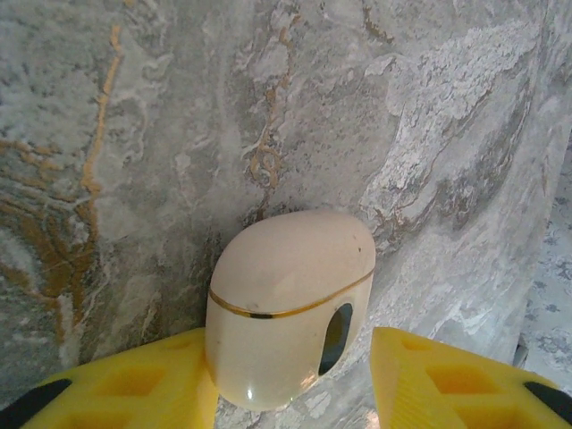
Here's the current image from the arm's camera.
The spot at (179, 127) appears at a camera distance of 2.9 in.
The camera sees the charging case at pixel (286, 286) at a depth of 2.6 in.
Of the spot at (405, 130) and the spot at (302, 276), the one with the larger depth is the spot at (405, 130).
